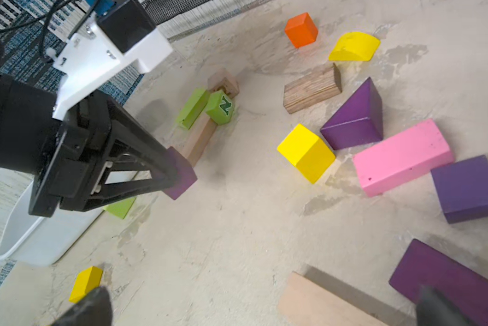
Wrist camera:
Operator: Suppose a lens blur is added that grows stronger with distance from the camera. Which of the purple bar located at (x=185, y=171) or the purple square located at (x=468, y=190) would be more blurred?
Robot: the purple bar
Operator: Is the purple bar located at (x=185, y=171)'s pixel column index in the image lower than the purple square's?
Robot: yes
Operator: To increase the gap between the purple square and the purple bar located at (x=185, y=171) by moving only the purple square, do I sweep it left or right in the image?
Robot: right
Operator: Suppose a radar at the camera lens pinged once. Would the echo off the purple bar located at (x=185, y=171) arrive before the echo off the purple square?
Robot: no
